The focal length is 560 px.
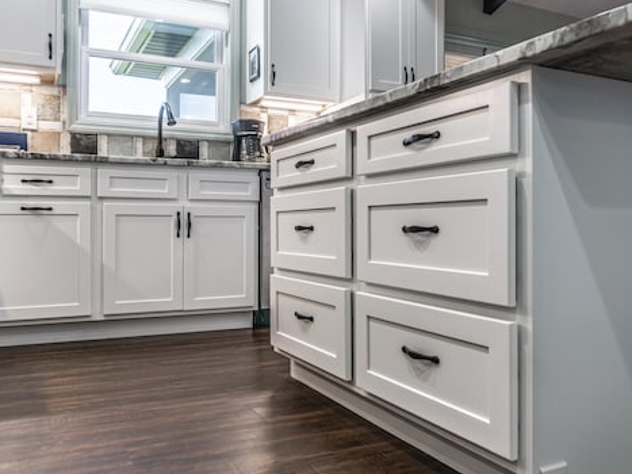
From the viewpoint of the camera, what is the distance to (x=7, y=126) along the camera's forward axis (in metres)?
3.22

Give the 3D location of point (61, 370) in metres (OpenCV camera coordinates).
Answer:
(-1.04, 0.54, 2.26)

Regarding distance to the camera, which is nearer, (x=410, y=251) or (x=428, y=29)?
(x=410, y=251)

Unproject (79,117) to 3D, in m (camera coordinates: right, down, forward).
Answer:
(-1.44, -0.73, 3.38)

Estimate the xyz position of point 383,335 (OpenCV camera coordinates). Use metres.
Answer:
(0.18, 0.26, 1.45)

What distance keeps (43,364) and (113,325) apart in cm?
64

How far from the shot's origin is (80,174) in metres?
2.84

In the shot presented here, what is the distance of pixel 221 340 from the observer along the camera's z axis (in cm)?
289

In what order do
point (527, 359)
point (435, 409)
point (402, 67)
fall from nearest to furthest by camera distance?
point (527, 359) → point (435, 409) → point (402, 67)

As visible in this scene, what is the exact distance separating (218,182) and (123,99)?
958 mm

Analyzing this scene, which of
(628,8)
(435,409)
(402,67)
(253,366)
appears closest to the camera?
(628,8)

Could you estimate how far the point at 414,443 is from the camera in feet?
4.75

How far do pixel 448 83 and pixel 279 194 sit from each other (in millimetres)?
982

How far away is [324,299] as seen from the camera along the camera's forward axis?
5.67 ft

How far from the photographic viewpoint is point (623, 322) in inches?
44.9

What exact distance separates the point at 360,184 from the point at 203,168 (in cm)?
175

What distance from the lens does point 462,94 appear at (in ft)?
3.92

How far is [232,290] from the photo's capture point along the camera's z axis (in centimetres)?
319

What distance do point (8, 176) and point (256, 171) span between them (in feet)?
4.21

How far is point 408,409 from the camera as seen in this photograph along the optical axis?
135 centimetres

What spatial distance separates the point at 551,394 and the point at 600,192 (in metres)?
0.41

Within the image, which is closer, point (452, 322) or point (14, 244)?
point (452, 322)
